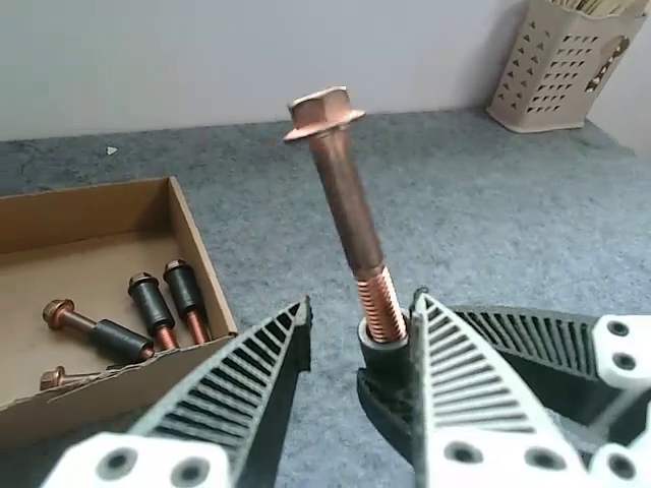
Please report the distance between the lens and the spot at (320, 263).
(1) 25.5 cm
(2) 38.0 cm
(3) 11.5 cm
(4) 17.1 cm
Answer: 2
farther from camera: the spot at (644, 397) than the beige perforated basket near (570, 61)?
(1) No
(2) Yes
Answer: 1
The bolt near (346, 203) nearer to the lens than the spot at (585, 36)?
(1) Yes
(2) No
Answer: 1
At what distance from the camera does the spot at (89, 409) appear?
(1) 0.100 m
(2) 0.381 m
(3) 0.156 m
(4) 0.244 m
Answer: 4
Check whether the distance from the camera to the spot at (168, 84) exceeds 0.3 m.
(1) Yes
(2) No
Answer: 1
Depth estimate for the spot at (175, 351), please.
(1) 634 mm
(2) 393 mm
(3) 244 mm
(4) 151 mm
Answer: 3
